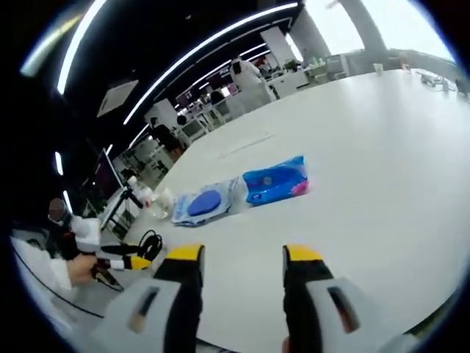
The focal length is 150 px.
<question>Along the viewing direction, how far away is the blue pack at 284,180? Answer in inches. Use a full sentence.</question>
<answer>From the lens, the blue pack at 284,180 is about 11.8 in away.</answer>
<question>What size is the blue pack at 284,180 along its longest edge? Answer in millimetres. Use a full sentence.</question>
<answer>The estimated length of the blue pack at 284,180 is 126 mm.</answer>
